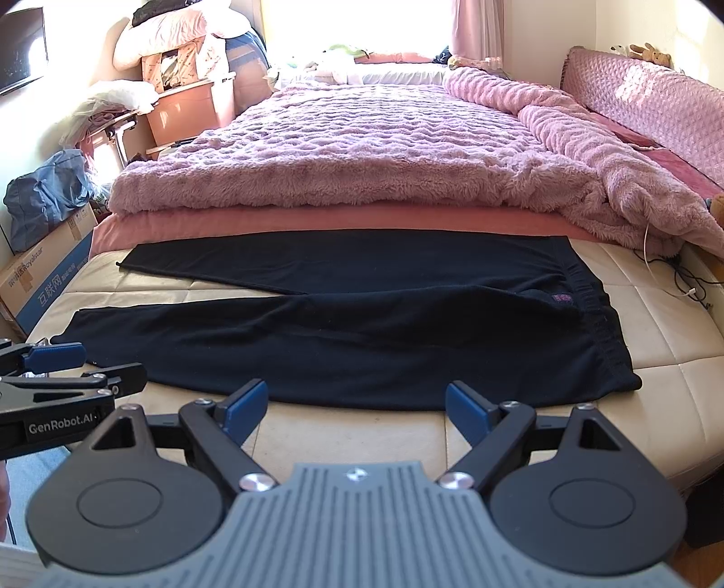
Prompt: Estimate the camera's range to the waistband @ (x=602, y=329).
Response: That's 14.8in.

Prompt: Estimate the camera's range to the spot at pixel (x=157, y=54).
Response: That's 50.3in.

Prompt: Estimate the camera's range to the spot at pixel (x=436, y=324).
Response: That's 16.2in.

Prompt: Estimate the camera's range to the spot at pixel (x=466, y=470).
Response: That's 2.4in.

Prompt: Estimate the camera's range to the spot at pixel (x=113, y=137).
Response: That's 49.3in.

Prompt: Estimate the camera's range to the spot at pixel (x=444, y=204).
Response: That's 24.9in.

